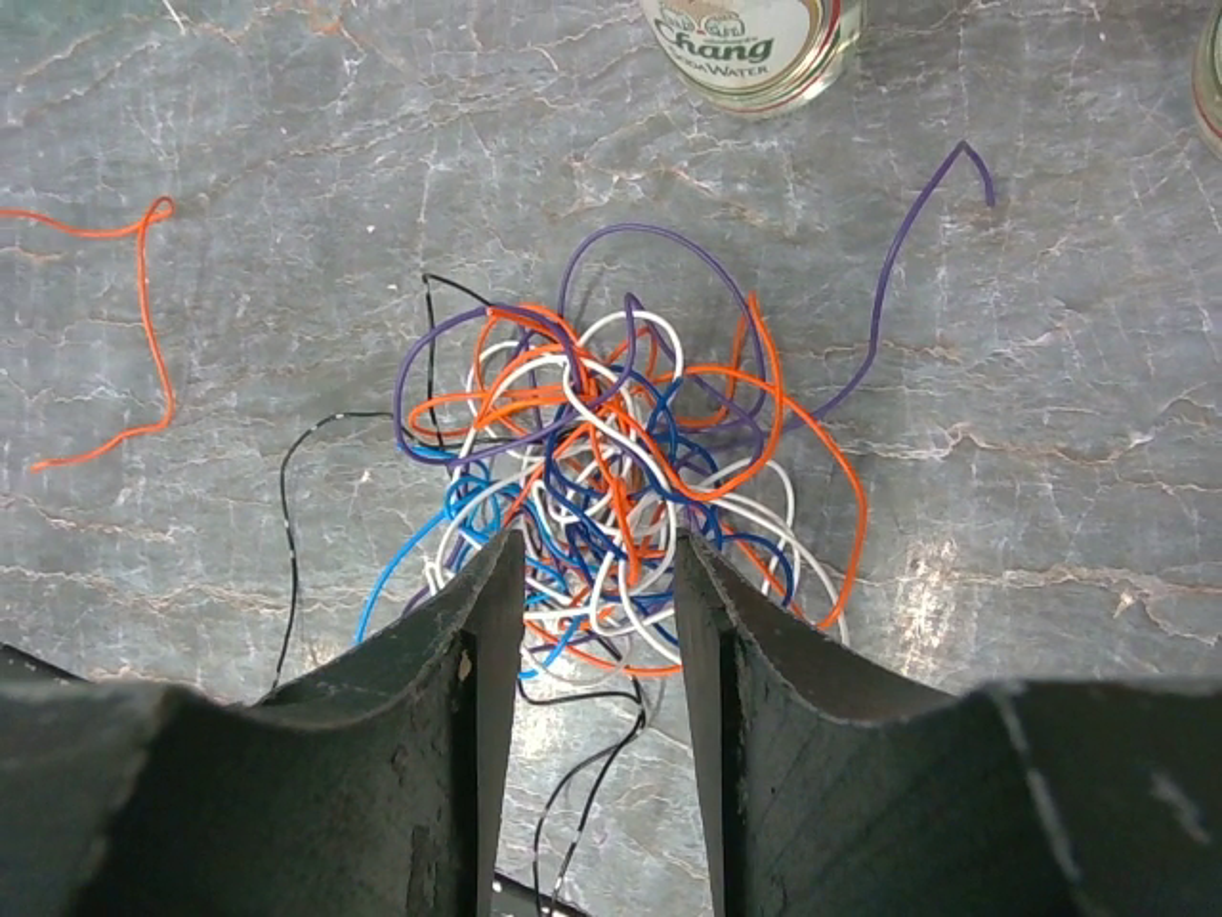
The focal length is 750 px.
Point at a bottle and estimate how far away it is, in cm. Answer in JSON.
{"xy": [757, 58], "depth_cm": 19.8}
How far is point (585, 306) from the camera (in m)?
0.26
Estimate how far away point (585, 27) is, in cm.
26.5
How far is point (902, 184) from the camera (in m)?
0.23
